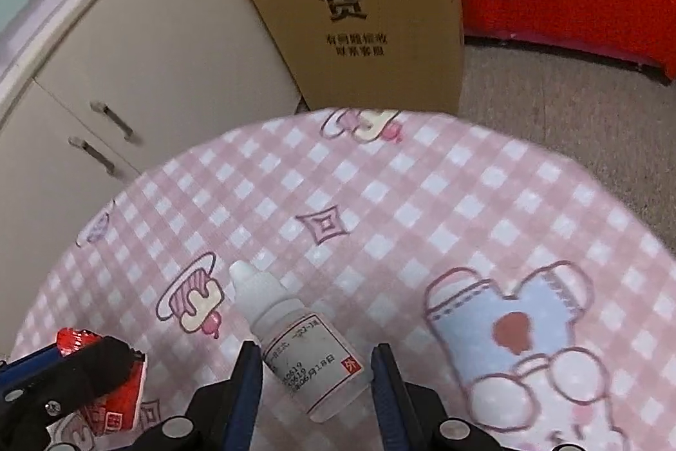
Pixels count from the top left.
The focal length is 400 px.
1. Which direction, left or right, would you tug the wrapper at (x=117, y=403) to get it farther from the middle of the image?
left
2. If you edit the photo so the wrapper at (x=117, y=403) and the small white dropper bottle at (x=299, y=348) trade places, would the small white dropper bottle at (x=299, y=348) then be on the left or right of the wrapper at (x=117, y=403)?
left
